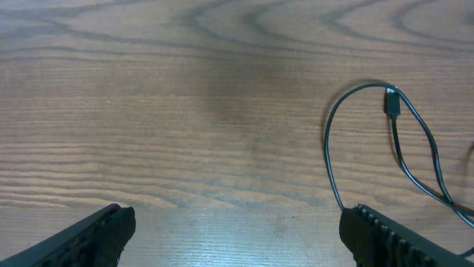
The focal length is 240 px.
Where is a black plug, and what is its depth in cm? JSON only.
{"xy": [392, 97], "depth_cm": 31.1}
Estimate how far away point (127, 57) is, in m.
0.33
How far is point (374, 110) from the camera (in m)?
0.31
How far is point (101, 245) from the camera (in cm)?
7.4
